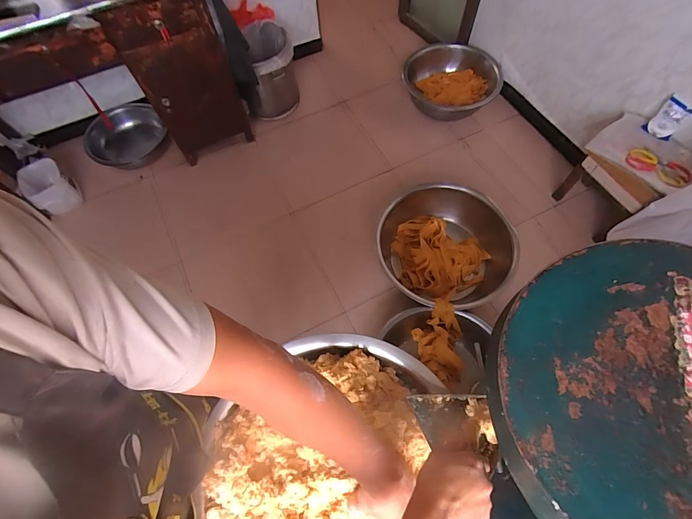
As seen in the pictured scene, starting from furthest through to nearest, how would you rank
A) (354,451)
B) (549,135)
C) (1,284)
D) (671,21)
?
(549,135)
(671,21)
(354,451)
(1,284)

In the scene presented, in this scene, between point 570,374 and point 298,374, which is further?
point 298,374

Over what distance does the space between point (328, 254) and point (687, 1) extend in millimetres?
1738

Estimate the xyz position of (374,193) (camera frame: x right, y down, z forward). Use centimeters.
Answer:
(15.0, -34.7, 177.7)

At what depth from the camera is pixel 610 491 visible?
0.883 feet

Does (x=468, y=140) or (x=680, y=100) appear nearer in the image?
(x=680, y=100)

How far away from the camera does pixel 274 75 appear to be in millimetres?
1848

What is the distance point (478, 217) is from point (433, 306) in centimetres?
54.8

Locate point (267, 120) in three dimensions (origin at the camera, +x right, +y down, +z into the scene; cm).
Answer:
(-48.0, -85.7, 208.9)

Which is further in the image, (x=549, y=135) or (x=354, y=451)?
(x=549, y=135)

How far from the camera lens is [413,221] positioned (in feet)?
5.42

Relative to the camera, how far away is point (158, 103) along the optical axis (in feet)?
5.18

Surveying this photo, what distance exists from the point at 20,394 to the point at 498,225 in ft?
5.50

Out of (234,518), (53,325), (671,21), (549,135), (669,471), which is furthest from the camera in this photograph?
(549,135)

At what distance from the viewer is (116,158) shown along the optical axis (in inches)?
73.64

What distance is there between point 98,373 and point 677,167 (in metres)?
1.89

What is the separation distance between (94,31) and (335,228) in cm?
127.8

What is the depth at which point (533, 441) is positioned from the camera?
290 millimetres

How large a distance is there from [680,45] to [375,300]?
59.95 inches

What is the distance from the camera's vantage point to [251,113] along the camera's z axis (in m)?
2.05

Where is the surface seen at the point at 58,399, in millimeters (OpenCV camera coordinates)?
(-194, 94, 229)

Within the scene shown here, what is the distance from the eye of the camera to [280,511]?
523 millimetres

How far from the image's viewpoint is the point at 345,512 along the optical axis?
51.9 cm
